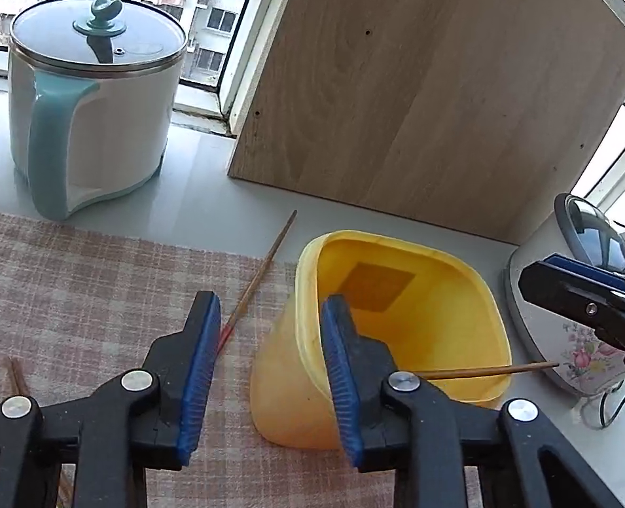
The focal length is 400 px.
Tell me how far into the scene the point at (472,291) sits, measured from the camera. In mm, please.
275 mm, roughly.
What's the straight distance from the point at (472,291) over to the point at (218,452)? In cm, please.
21.4 cm
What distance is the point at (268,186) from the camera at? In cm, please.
Around 46.9 cm.
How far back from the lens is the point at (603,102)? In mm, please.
The depth is 475 mm.
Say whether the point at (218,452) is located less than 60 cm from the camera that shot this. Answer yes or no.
Yes
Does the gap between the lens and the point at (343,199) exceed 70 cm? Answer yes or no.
No
